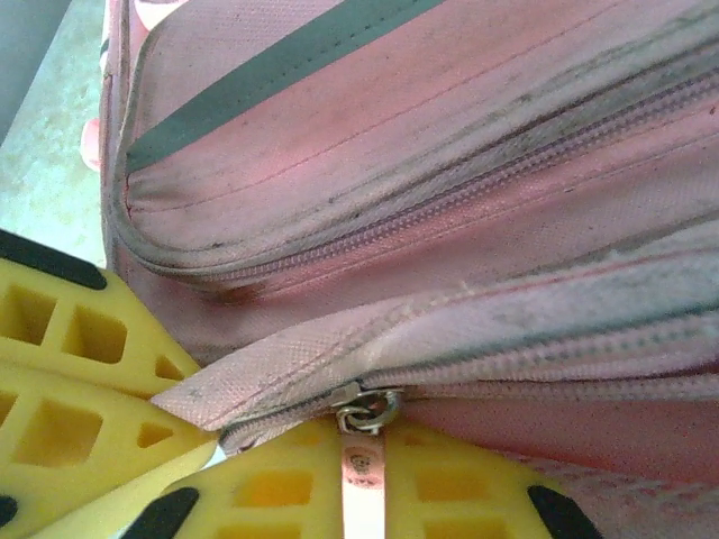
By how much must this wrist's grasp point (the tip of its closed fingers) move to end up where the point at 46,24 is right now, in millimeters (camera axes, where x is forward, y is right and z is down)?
(406, -358, -321)

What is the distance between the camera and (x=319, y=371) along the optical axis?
7.8cm

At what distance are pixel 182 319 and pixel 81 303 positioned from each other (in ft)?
0.139

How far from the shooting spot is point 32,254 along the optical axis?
8.7cm

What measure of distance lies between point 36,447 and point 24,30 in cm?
60.4

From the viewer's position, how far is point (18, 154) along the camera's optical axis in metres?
0.416

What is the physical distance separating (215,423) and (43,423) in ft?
0.091

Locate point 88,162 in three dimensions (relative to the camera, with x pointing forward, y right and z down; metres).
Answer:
(0.347, -0.216, -0.089)

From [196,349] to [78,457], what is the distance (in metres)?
0.046

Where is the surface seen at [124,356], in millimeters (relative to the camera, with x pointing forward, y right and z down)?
(87, -47, 16)

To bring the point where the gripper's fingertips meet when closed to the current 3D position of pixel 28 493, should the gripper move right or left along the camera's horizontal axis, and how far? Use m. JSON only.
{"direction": "left", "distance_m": 0.051}

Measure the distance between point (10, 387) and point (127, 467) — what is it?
2.3 cm

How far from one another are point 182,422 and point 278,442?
22 mm

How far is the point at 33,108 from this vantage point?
16.92 inches

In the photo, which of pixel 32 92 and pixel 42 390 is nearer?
pixel 42 390

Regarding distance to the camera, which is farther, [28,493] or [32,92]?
[32,92]

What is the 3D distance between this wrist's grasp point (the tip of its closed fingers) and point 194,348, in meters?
0.058

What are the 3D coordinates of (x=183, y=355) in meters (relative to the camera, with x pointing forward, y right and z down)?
(0.097, -0.039, 0.018)

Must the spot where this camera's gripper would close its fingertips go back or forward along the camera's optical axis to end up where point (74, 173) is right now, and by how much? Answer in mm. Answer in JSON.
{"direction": "forward", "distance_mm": 265}

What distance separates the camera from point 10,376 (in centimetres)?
7.3

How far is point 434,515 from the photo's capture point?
59 millimetres

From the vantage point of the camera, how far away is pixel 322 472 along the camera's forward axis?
69 mm

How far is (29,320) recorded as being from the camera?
0.280 ft

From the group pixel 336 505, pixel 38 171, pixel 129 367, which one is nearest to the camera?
pixel 336 505

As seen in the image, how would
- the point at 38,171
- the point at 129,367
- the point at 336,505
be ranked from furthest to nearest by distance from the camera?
the point at 38,171 → the point at 129,367 → the point at 336,505

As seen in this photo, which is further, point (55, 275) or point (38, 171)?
point (38, 171)

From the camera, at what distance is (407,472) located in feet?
0.226
